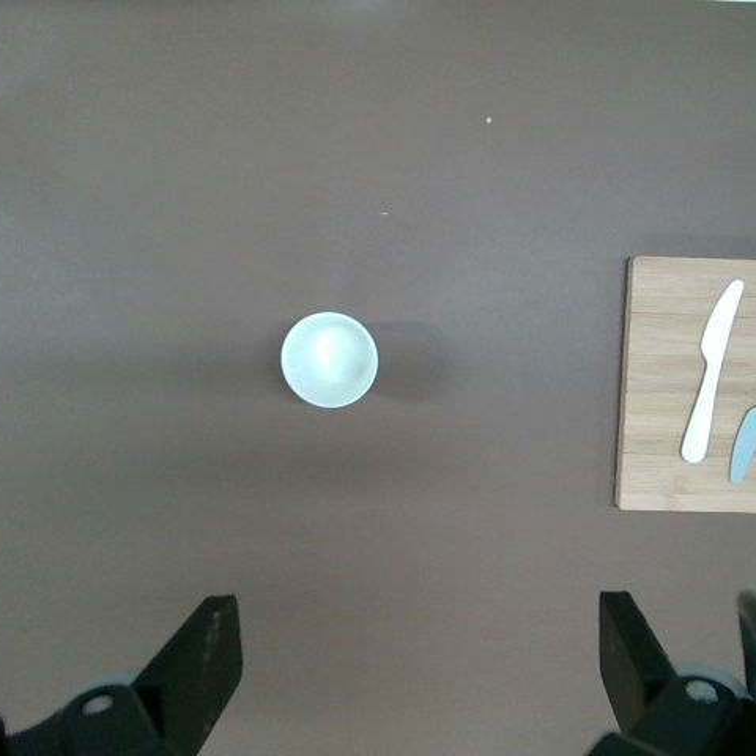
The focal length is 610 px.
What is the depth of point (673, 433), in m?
0.570
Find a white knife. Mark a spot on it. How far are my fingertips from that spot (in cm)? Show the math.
Where the fingertips would meet: at (418, 602), depth ≈ 16.4 cm
White knife: at (718, 323), depth ≈ 55.9 cm
Ahead = object depth − fingertip depth = 55.9 − 16.4 = 39.5 cm
Right of the fingertips ≈ 25.0 cm
Down from the fingertips ≈ -11.2 cm
Total distance = √(ahead² + right² + down²) = √(39.5² + 25.0² + (-11.2)²) = 48.1 cm
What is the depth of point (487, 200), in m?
0.558
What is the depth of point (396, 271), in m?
0.562
